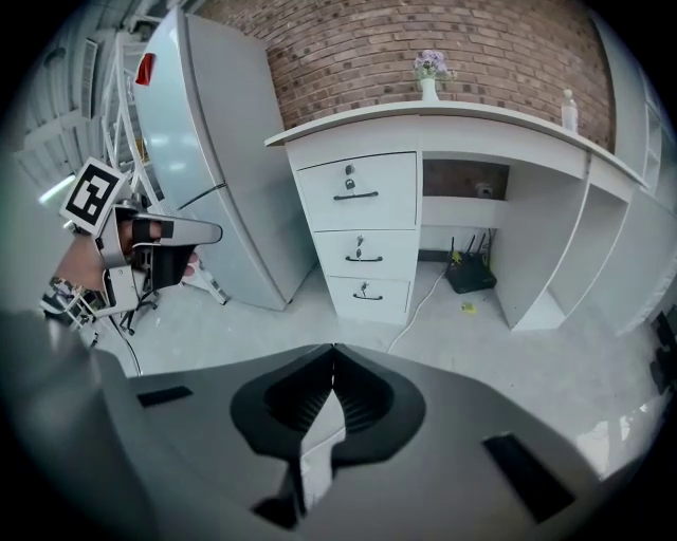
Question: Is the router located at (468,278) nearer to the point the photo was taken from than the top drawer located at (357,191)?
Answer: No

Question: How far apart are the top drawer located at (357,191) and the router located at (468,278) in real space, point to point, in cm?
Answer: 78.7

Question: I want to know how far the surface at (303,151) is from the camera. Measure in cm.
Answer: 34.7

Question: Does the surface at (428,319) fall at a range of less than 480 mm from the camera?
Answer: No

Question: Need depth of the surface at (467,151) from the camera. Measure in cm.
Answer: 24.1

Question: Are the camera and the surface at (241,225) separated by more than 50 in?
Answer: No

